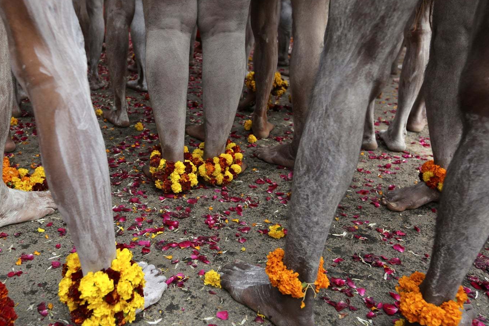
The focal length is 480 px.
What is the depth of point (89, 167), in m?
0.816
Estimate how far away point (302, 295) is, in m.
0.904
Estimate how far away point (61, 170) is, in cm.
79.4
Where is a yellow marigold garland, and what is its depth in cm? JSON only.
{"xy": [103, 293], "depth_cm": 87.3}
